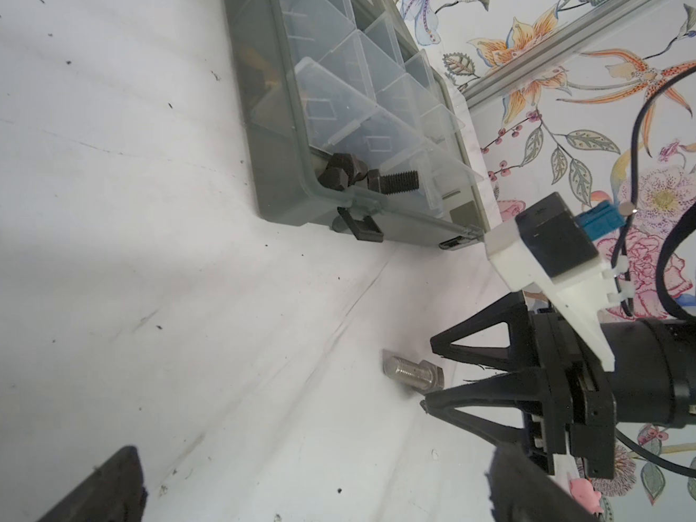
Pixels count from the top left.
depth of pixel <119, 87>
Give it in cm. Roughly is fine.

16 cm.

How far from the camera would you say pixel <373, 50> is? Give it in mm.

It's 276 mm away.

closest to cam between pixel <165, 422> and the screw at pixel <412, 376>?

That would be pixel <165, 422>.

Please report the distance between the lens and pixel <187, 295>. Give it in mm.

About 158 mm.

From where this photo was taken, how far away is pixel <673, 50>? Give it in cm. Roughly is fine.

About 64 cm from the camera.

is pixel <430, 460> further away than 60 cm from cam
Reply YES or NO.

NO.

